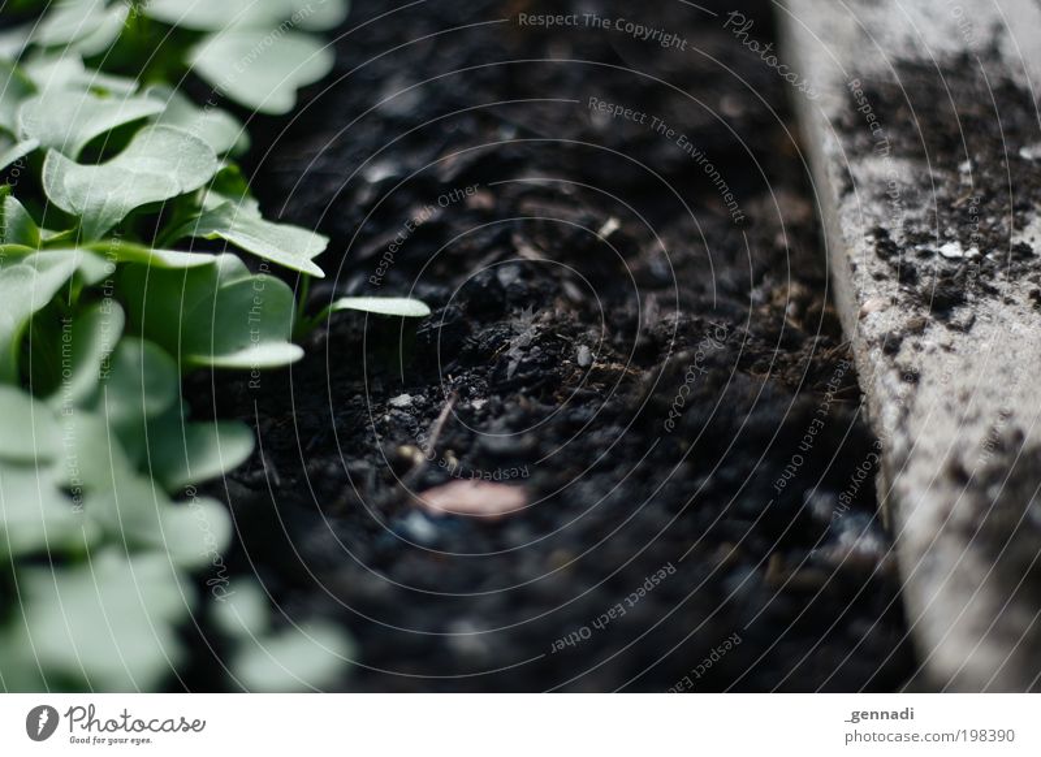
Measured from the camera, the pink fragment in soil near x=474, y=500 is 169 millimetres away.
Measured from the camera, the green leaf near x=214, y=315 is 164 millimetres away.
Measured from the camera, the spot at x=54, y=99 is 177 millimetres away.
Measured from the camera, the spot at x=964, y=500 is 161 millimetres away.
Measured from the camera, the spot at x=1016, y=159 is 193 millimetres away.
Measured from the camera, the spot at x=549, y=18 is 218 millimetres away.
